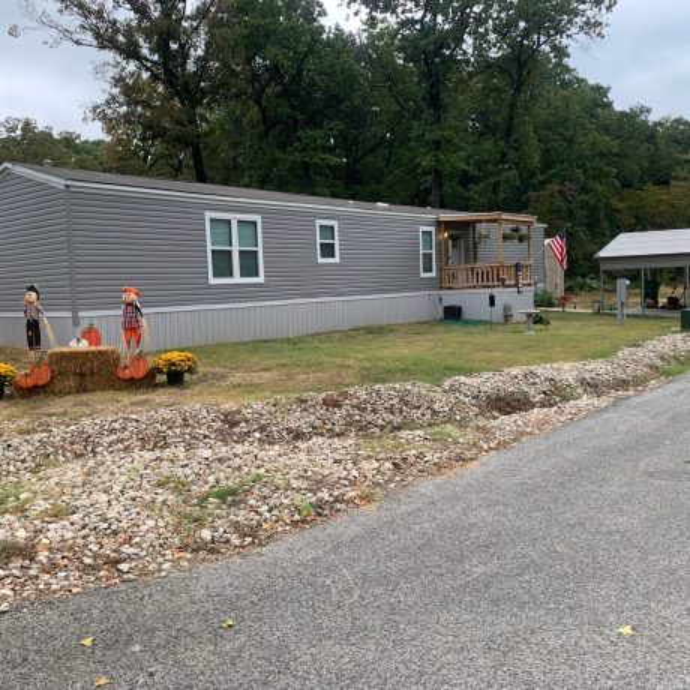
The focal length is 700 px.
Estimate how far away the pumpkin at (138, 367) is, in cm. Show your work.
Endpoints: (140, 354), (140, 379)
Actual size ~ 33.3 cm
Size in pixels = 379 - 354 = 25 px
Depth = focal length * actual size / size in pixels = 700 * 33.3 / 25 = 932.4 cm
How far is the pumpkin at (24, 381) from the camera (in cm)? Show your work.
Endpoints: (14, 381), (34, 381)
Actual size ~ 25.3 cm
Size in pixels = 34 - 14 = 20 px
Depth = focal length * actual size / size in pixels = 700 * 25.3 / 20 = 885.5 cm
